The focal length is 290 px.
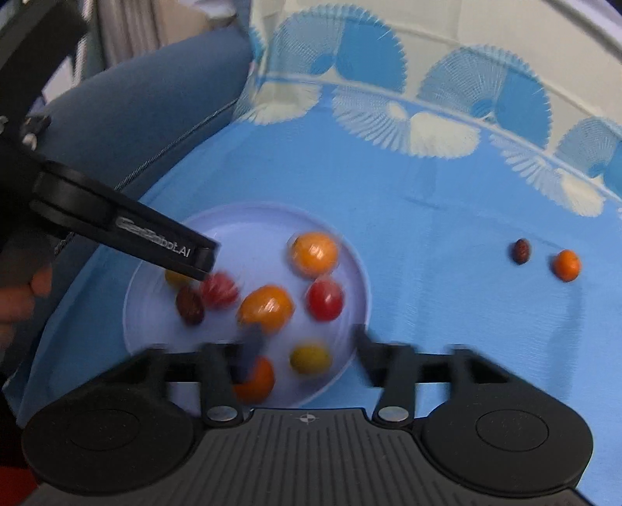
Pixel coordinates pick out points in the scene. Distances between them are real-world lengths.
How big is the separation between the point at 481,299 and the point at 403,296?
0.079 metres

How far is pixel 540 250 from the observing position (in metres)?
0.272

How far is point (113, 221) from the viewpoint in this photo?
0.307 ft

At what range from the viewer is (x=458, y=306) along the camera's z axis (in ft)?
0.767

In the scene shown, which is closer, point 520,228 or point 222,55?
point 520,228

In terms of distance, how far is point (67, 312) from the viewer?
0.679ft

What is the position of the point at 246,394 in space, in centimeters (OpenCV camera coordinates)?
(-4.0, 8.4, 16.7)

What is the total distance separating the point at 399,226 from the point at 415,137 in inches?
8.36

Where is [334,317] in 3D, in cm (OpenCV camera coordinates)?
(1.8, 4.2, 21.5)

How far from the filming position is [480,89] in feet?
1.276

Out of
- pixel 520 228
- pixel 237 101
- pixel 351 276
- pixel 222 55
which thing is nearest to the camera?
pixel 351 276

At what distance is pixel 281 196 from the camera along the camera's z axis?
0.328 meters

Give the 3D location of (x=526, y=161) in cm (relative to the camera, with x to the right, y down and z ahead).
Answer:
(38.7, -17.8, 39.0)

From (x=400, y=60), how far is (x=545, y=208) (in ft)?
1.141

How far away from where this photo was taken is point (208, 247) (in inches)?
5.29

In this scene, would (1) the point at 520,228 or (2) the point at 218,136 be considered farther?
(2) the point at 218,136

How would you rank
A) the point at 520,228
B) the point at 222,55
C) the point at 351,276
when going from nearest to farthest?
1. the point at 351,276
2. the point at 520,228
3. the point at 222,55

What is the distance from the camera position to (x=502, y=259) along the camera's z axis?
0.266 m

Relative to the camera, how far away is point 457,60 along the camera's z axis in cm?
37.3

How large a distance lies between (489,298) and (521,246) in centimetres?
8.5

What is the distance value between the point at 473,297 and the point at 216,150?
0.377m

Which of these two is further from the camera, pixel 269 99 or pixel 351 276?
pixel 269 99

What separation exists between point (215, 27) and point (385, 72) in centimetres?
42.1
